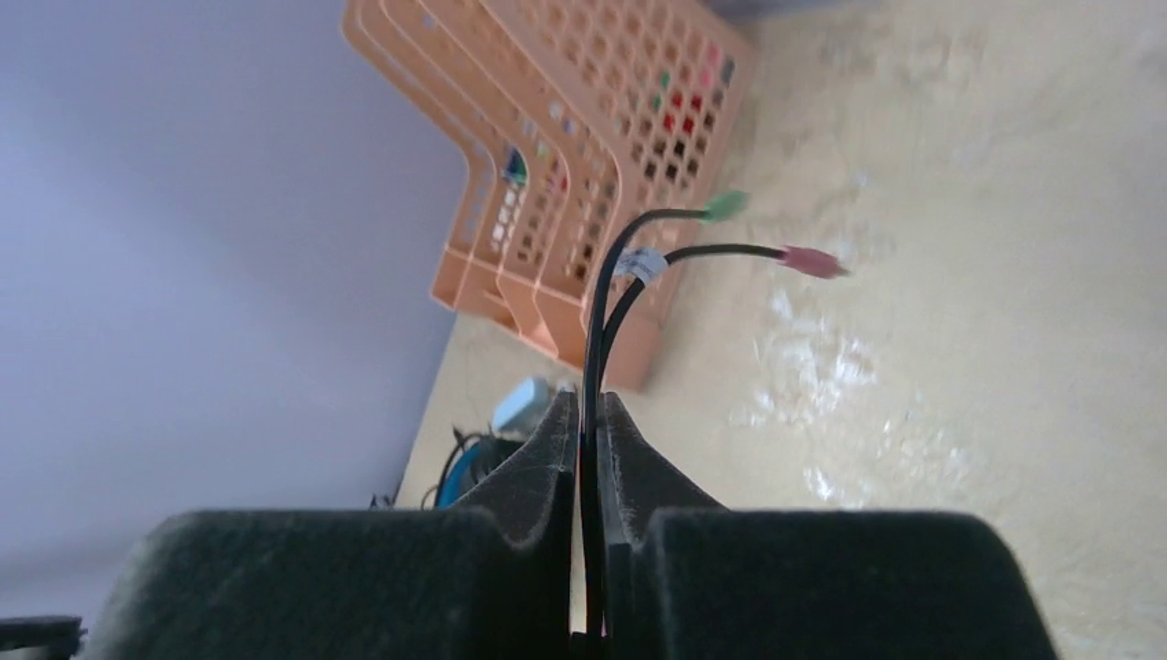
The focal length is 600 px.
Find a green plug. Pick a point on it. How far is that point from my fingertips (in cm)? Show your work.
Where the fingertips would meet: at (588, 400), depth ≈ 15.0 cm
Green plug: at (727, 205), depth ≈ 49.7 cm
Forward = object depth - fingertip depth = 49.7 - 15.0 = 34.7 cm
Right of the fingertips ≈ 11.2 cm
Down from the fingertips ≈ -12.7 cm
Total distance = sqrt(forward^2 + right^2 + down^2) = sqrt(34.7^2 + 11.2^2 + (-12.7)^2) = 38.6 cm
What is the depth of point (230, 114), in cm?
71.4
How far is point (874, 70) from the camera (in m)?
0.428
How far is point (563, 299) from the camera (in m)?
0.512
